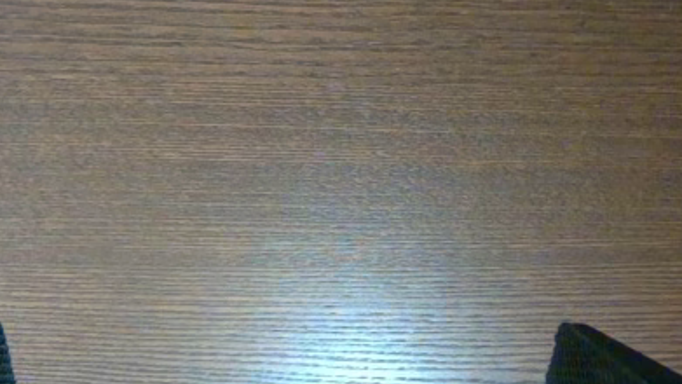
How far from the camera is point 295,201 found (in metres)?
0.25

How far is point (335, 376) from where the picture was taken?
27.6cm

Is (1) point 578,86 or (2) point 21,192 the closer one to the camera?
(2) point 21,192

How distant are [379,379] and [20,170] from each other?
0.19 meters

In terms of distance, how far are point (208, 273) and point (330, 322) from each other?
0.06 metres

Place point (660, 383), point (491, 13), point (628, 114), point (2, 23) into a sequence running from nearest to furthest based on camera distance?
1. point (660, 383)
2. point (2, 23)
3. point (491, 13)
4. point (628, 114)

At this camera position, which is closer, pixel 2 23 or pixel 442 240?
pixel 2 23

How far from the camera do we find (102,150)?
233mm

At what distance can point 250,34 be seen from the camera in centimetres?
23.3

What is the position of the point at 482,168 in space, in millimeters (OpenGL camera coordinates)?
(63, 11, -266)

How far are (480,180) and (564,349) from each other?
173 mm

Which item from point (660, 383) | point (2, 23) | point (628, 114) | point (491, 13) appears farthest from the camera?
point (628, 114)

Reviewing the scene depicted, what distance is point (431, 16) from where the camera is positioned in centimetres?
24.6

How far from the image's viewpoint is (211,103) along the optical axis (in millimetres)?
237

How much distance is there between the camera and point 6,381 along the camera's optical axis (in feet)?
0.30

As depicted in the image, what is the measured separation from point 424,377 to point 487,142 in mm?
116

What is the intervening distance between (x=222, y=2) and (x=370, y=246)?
127 mm

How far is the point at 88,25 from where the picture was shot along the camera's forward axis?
0.723ft

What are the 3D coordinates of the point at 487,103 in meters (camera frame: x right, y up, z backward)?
(0.065, 0.040, -0.259)

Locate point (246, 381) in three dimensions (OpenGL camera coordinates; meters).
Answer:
(-0.045, -0.088, -0.269)

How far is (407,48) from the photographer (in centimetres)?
24.7

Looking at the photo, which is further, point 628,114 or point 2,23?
point 628,114
